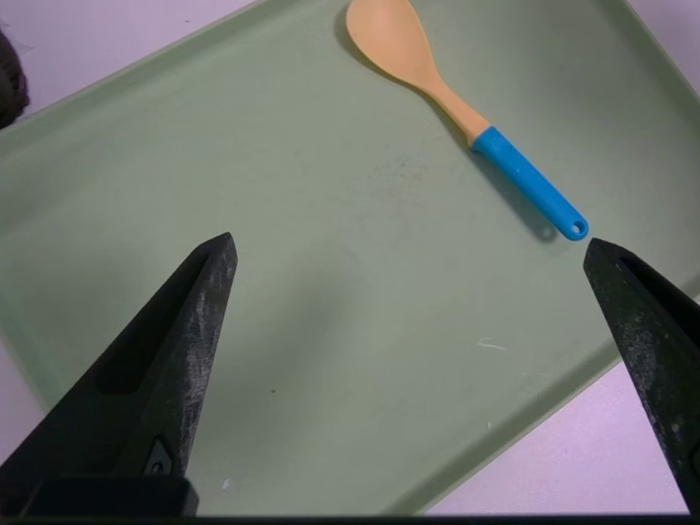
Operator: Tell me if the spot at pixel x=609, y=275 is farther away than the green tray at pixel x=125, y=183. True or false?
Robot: False.
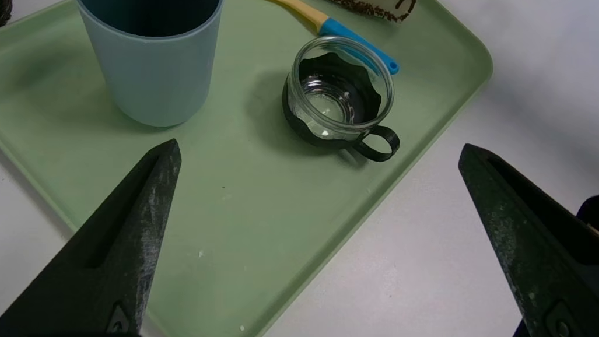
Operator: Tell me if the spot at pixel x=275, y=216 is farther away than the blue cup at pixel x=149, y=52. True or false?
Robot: True.
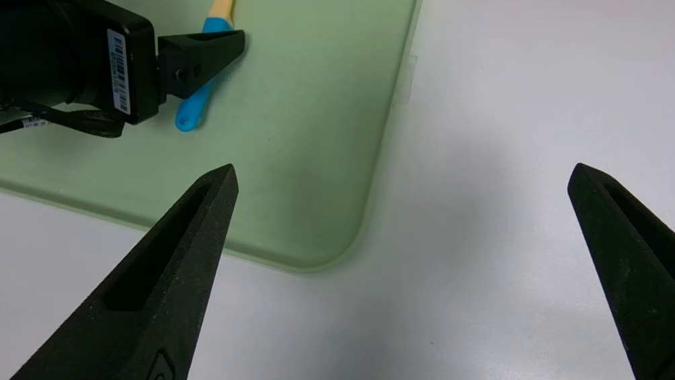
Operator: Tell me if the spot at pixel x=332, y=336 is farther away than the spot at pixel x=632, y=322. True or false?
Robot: True.
